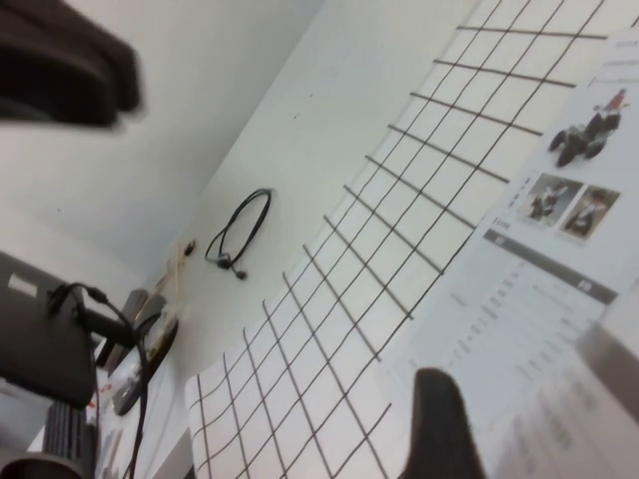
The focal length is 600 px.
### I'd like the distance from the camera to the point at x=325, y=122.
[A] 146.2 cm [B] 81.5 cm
B

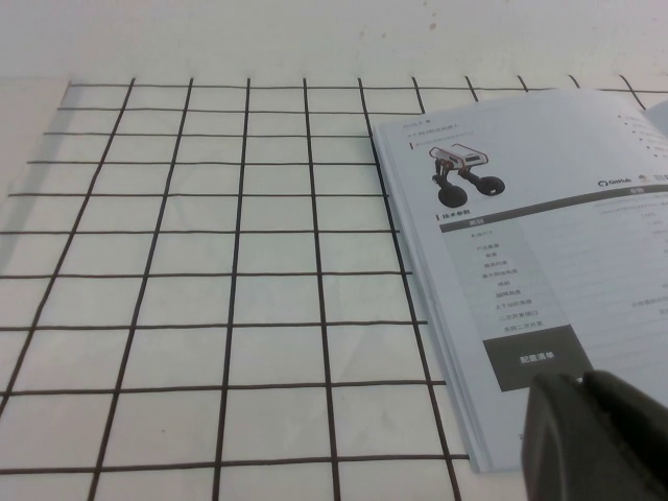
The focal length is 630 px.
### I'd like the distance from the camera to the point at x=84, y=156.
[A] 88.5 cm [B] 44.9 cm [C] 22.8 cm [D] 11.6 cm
B

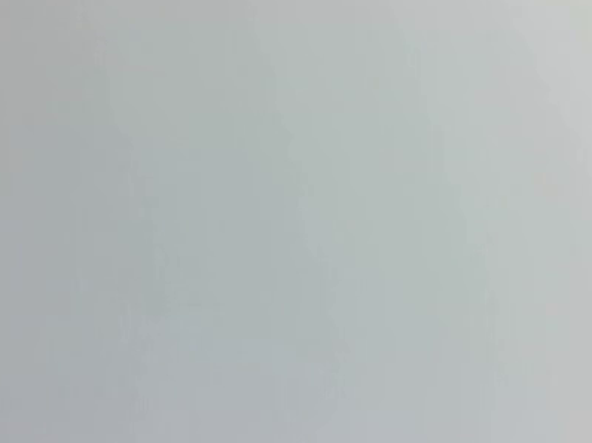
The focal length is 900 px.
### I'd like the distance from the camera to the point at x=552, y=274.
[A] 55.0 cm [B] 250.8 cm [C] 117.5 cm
A

